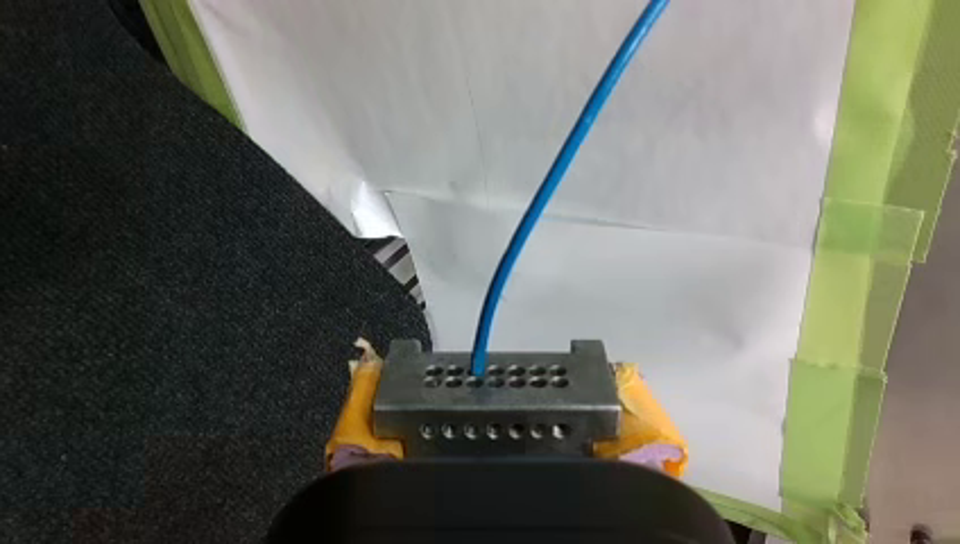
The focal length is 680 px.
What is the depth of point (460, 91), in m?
0.38
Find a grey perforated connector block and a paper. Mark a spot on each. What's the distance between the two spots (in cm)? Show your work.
Grey perforated connector block: at (537, 409), depth ≈ 11.5 cm
Paper: at (689, 300), depth ≈ 36.4 cm
Difference in the image plane ≈ 10.2 cm
Depth difference = 36.4 - 11.5 = 24.9 cm
Straight-line distance = sqrt(difference in the image plane^2 + depth difference^2) = sqrt(10.2^2 + 24.9^2) = 26.9 cm
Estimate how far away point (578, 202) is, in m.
0.38
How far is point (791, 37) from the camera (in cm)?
26.9
